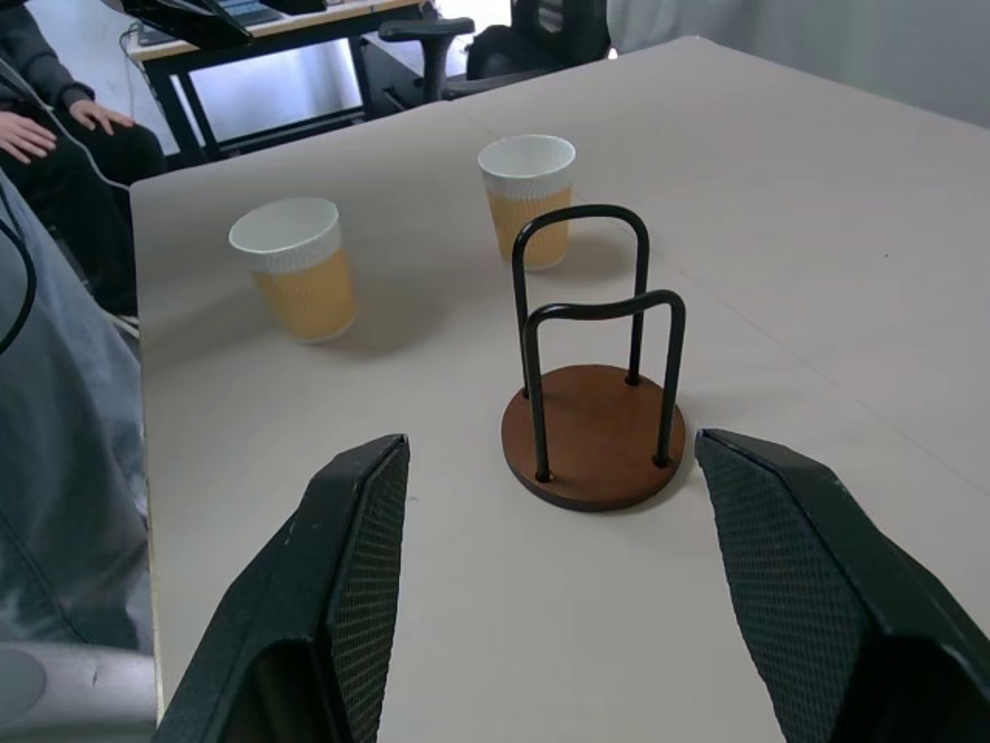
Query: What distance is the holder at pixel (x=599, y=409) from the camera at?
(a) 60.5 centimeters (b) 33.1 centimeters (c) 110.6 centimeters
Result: b
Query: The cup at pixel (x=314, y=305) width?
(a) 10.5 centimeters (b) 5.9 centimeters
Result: b
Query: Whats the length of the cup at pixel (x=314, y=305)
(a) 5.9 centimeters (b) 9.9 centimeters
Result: b
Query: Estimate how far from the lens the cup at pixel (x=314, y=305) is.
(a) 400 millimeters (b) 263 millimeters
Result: a
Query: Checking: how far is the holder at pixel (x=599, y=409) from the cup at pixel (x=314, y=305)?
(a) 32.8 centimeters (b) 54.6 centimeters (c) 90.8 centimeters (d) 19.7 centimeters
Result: d
